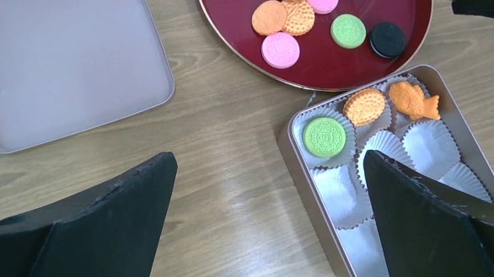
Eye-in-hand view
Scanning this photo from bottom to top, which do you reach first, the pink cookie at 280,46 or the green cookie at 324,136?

the green cookie

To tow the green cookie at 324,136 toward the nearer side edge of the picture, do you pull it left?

no

